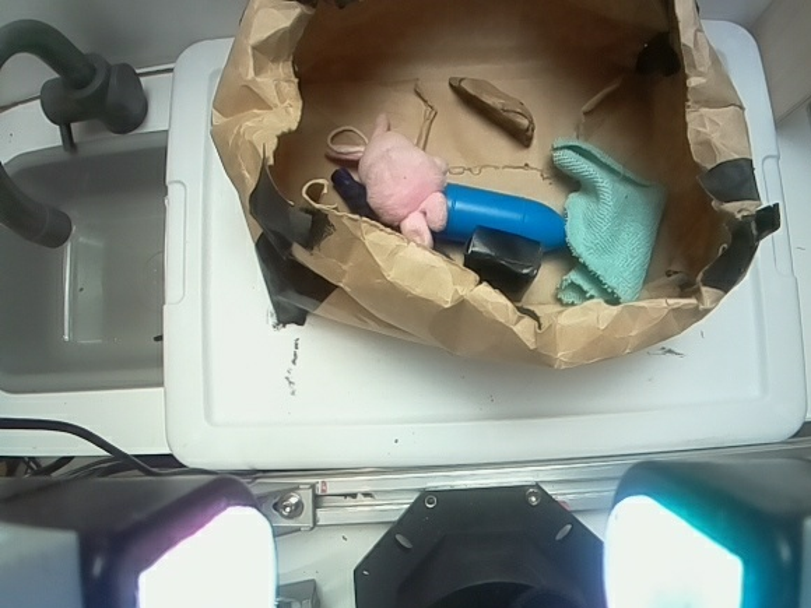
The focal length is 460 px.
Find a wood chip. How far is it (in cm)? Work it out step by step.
Pixel: (492, 106)
Edge pixels: (457, 77), (534, 132)
Size in the image = sqrt((534 - 457)**2 + (132 - 77)**2) = 95 px
True size ~ 6.2 cm
Depth = focal length * true size / size in the image = 460 * 6.2 / 95 = 30.0 cm
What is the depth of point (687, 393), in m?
0.285
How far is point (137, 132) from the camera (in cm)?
30.7
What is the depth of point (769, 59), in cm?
29.7
